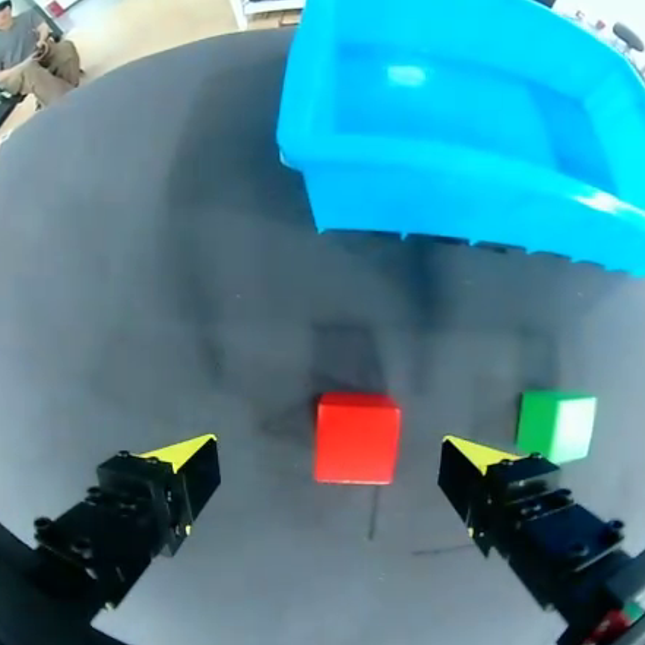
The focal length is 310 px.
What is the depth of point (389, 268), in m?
0.13
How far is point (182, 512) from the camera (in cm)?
6.8
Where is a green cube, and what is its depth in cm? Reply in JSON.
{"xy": [556, 423], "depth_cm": 10.0}
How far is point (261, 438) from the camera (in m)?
0.13
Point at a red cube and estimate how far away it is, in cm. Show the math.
Pixel: (356, 439)
Endpoints: (313, 436), (398, 441)
Size in pixels = sqrt((398 - 313)^2 + (441 - 436)^2) = 85 px
True size ≈ 3.0 cm
Distance = focal length * true size / size in pixels = 310 * 3.0 / 85 = 10.9 cm
